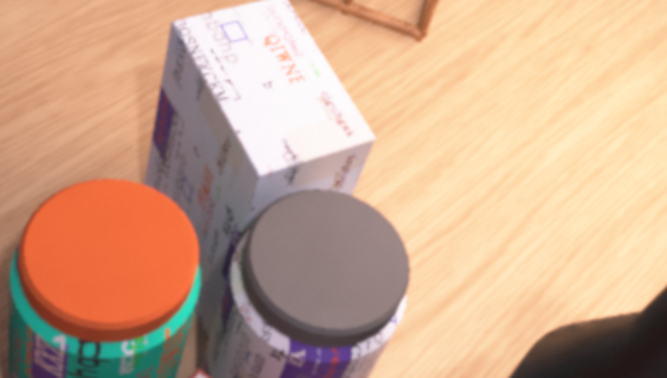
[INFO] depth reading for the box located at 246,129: 0.510 meters
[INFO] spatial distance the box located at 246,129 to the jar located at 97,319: 0.109 meters
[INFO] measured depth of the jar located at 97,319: 0.454 meters
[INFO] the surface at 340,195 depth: 0.517 meters
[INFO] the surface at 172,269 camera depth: 0.473 meters
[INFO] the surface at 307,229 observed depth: 0.503 meters
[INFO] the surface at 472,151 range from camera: 0.736 meters
